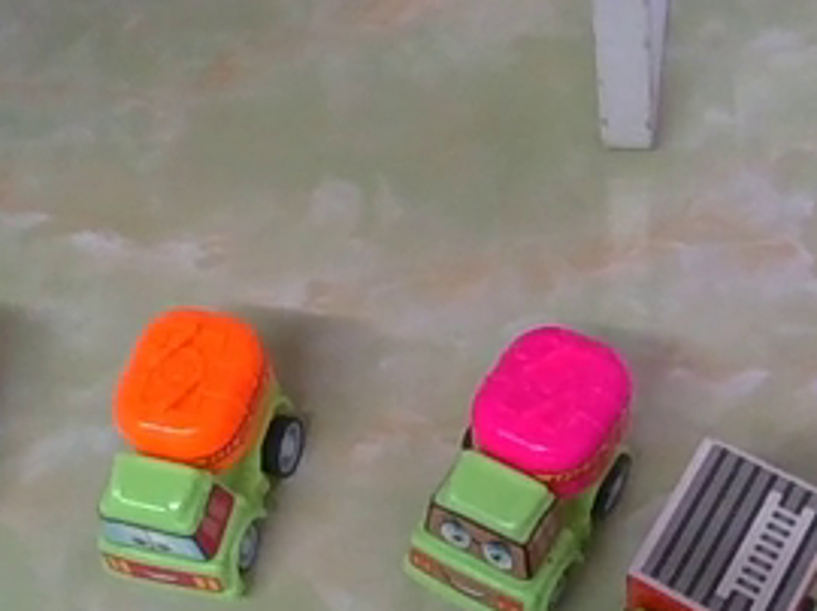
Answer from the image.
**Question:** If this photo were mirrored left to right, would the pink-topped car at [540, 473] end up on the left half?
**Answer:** yes

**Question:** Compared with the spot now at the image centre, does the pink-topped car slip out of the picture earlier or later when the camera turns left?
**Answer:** earlier

